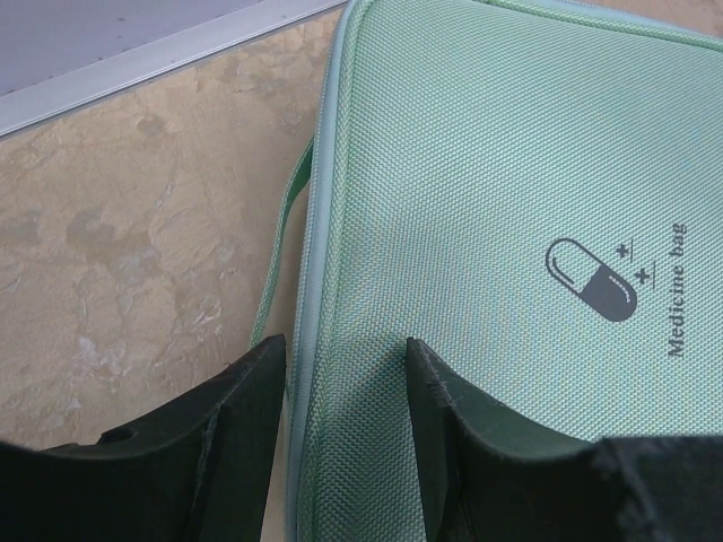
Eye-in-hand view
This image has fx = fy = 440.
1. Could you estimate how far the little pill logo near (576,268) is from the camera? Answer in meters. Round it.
The little pill logo near (576,268) sits about 0.17 meters away.
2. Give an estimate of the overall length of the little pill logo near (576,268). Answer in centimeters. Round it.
Probably 4 centimeters.
